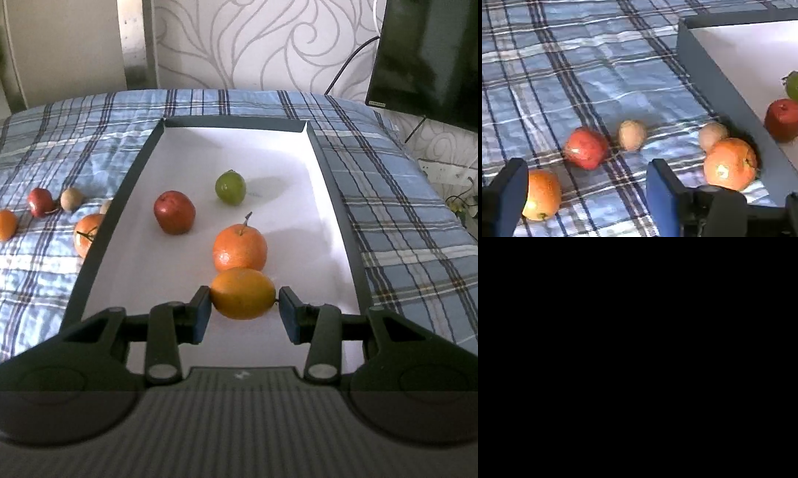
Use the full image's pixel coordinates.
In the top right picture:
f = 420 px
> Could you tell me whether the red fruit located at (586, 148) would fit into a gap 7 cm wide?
Yes.
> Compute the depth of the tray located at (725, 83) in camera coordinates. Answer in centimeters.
32.7 cm.
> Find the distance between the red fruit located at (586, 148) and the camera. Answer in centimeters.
29.0 cm.
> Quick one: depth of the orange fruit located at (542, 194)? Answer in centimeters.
25.8 cm.
